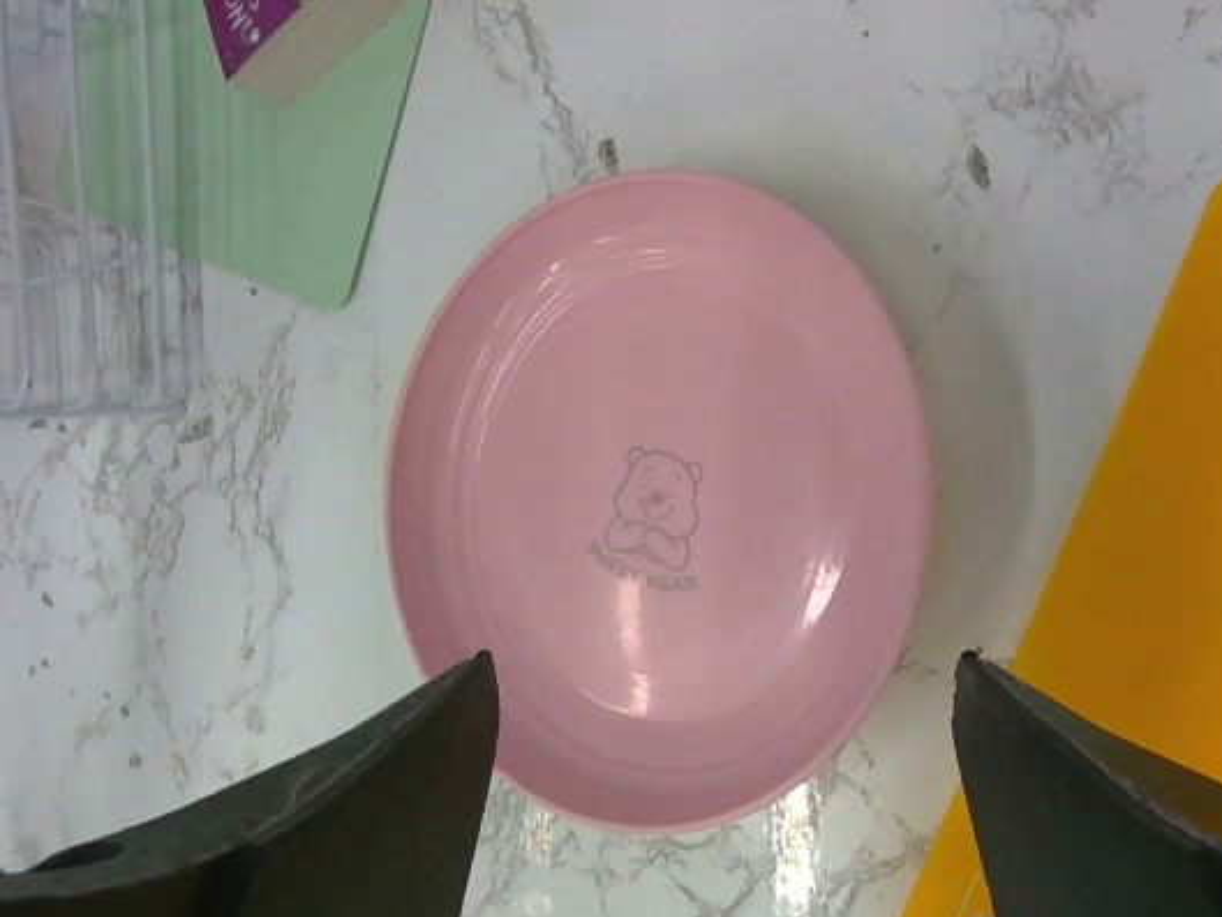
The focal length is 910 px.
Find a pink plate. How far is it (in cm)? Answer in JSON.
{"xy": [664, 486], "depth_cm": 30.5}
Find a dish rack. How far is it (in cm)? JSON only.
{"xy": [100, 306], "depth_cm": 43.7}
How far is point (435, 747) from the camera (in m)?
0.118
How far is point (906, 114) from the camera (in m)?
0.267
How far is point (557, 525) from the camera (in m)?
0.324
